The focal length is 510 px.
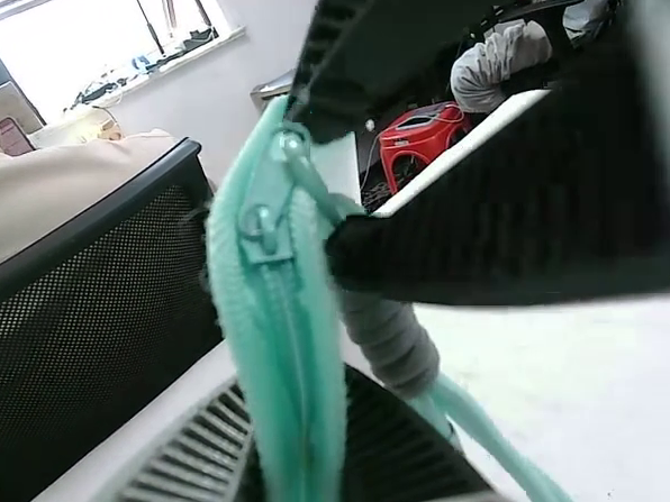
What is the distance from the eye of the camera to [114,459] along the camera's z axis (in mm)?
424

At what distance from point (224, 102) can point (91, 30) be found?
61.0cm

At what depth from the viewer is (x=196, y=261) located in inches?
21.35

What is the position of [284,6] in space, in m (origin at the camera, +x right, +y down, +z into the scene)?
(-0.247, -1.205, 2.530)

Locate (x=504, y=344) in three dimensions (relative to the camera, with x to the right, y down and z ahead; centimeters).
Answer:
(10.5, 5.8, 31.6)

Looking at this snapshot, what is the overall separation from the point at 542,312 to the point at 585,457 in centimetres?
10.5

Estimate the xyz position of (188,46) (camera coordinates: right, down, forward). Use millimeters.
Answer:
(-671, -935, 2342)

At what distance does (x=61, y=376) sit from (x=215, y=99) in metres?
2.127

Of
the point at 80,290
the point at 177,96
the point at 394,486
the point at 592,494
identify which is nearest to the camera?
the point at 394,486

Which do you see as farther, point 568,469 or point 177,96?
point 177,96

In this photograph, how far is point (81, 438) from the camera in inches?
19.57

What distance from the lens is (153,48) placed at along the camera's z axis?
2.270 meters

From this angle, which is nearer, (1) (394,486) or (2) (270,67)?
(1) (394,486)

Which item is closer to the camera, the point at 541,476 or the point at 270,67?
the point at 541,476

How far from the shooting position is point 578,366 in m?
0.277

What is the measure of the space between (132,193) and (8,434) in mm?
249

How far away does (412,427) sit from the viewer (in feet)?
0.307

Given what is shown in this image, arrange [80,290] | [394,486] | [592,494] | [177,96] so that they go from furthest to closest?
[177,96]
[80,290]
[592,494]
[394,486]

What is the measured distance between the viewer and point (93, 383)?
48.2 cm

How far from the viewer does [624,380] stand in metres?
0.257

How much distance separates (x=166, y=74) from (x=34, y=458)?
82.17 inches

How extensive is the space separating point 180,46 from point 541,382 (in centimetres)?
241.8

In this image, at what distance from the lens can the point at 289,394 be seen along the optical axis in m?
0.093
